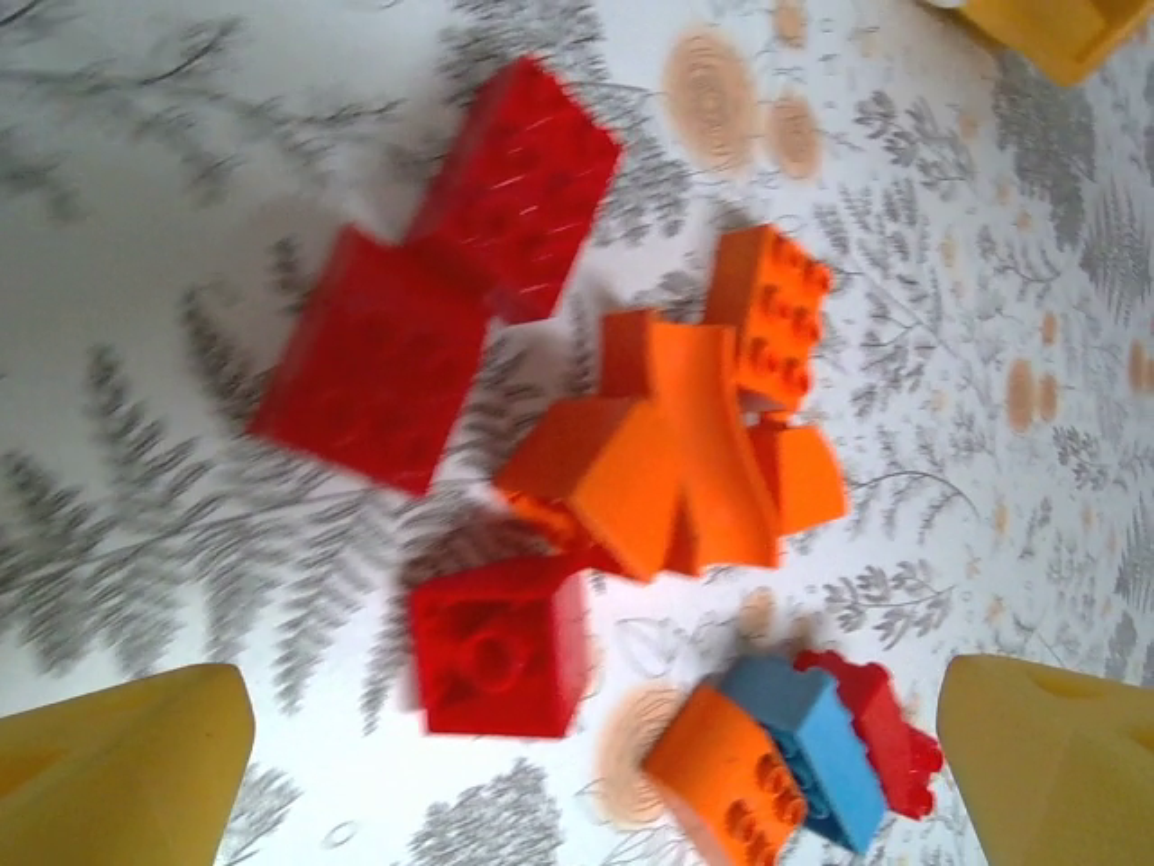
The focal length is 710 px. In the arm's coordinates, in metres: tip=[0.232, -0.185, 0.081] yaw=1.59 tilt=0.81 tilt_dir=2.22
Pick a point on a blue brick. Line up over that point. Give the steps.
Blue brick: pixel (812, 751)
Spot straight below the gripper: (373, 597)
Offset right in the picture ≈ 0.116 m
Offset up in the picture ≈ -0.058 m
Picture right, in the arm's axes = (cos(yaw), sin(yaw)) = (cos(1.59), sin(1.59)) = (-0.019, 1.000)
Picture up, in the arm's axes = (-sin(yaw), cos(yaw)) = (-1.000, -0.019)
Move = offset right * picture right + offset up * picture up = 0.116 * (-0.019, 1.000) + (-0.058) * (-1.000, -0.019) = (0.056, 0.117) m
New position = tip + move = (0.232, -0.185) + (0.056, 0.117) = (0.288, -0.068) m
Distance to move = sqrt(0.056^2 + 0.117^2) = 0.130 m
Lined up already (within 0.02 m)? 0.130 >= 0.02, so no
